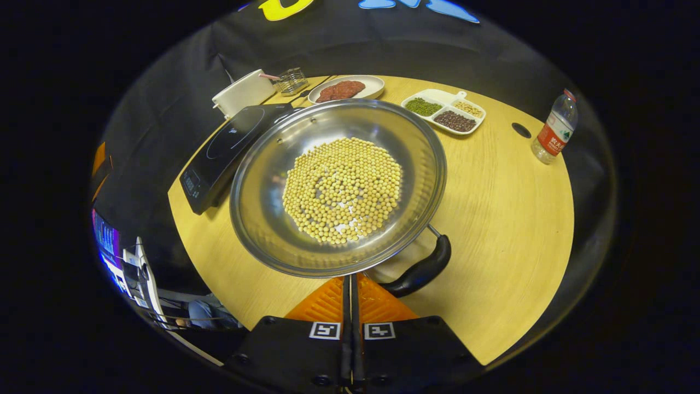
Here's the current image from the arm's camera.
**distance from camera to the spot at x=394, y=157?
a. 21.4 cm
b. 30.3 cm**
a

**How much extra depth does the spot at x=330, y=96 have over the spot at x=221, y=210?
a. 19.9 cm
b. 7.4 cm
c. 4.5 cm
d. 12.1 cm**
b

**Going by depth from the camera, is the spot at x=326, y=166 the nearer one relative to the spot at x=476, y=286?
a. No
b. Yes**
a

